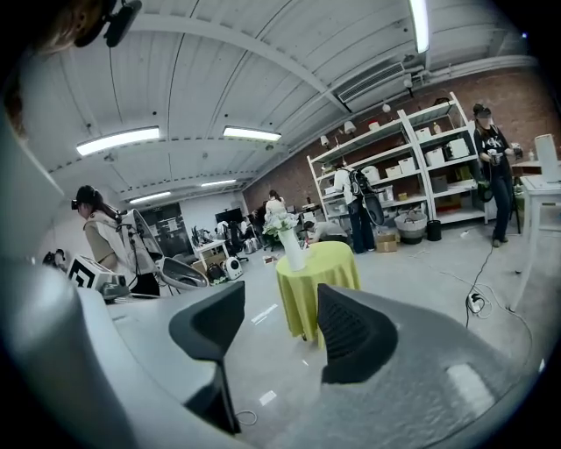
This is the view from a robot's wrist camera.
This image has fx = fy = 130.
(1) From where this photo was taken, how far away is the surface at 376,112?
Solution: 1.88 m
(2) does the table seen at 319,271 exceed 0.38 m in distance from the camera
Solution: Yes
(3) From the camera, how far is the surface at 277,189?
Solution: 4.64 m
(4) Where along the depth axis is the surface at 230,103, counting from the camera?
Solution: 1.62 m
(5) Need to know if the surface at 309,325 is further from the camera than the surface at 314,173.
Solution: No
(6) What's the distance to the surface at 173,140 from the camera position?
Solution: 1.87 m
